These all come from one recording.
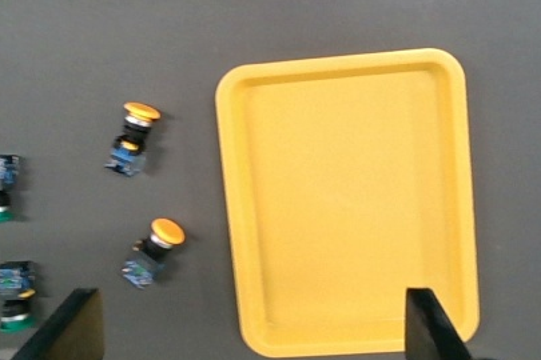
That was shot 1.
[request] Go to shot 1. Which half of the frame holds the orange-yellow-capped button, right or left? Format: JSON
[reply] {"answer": "left"}
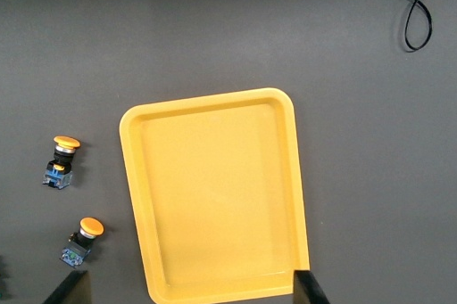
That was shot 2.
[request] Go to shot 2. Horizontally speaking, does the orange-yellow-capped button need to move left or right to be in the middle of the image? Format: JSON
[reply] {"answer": "right"}
